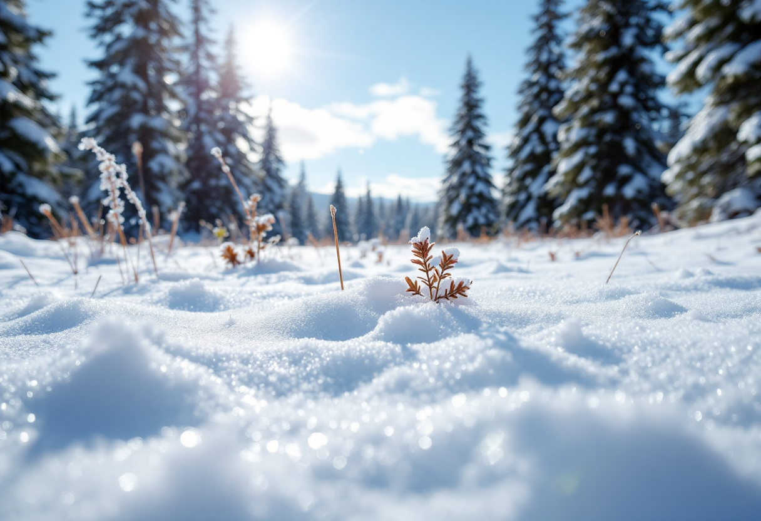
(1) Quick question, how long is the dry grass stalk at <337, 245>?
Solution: approximately 11.6 cm
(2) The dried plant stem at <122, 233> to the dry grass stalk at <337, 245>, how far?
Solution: approximately 50.4 cm
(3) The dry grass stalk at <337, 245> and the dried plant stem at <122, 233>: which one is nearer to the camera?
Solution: the dry grass stalk
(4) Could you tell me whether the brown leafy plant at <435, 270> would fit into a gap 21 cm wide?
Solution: yes
